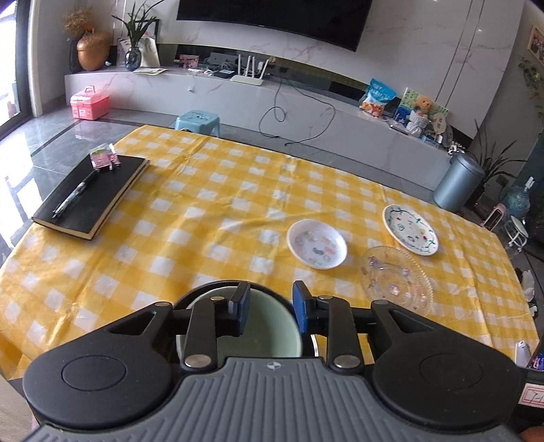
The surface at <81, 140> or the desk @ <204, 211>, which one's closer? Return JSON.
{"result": "desk @ <204, 211>"}
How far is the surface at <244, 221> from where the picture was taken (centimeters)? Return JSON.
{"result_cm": 39.9}
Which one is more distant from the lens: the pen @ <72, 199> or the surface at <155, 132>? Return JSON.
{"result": "surface at <155, 132>"}
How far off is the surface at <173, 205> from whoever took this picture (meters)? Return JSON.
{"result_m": 0.388}
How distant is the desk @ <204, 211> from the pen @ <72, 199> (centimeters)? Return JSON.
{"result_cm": 22.7}
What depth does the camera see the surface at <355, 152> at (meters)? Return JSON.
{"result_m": 1.516}
